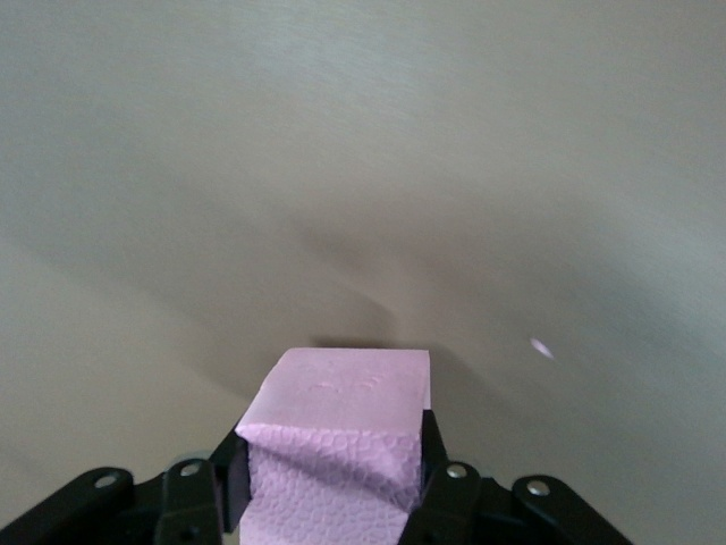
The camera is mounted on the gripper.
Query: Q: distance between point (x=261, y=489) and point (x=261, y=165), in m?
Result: 0.13 meters.
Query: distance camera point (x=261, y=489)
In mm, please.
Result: 127 millimeters.
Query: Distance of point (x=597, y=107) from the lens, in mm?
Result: 171 millimeters.
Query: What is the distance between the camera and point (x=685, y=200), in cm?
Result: 18 centimeters.
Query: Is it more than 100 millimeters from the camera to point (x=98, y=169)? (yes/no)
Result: Yes.
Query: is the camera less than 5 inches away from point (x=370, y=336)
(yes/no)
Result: No.
